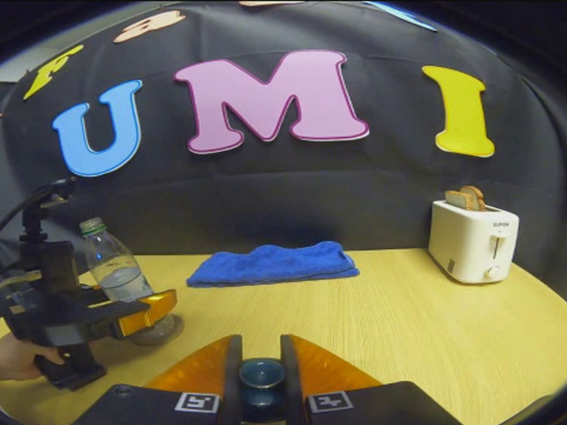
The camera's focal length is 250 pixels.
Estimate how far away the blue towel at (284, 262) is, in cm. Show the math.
Physical span ≈ 32.9 cm
Edge pixels: (197, 268), (351, 258)
Span in pixels = √((351 - 197)² + (268 - 258)²) = 154 px
Depth = focal length × physical span / span in pixels = 250 × 32.9 / 154 = 53.4 cm
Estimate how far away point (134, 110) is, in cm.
45.7
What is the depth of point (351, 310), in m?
0.36
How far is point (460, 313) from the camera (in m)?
0.28
